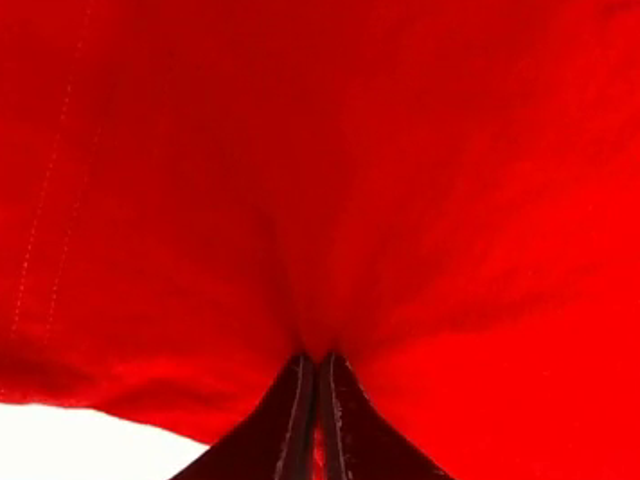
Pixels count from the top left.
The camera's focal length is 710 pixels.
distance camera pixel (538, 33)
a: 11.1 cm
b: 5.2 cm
a
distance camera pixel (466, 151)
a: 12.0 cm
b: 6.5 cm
a
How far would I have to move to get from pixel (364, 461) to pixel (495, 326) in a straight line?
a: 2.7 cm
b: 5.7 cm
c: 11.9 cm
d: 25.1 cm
b
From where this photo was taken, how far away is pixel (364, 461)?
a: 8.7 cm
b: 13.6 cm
a
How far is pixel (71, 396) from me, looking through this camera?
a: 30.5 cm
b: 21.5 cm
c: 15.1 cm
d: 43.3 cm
c
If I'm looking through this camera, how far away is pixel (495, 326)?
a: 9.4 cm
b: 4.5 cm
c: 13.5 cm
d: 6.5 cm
c
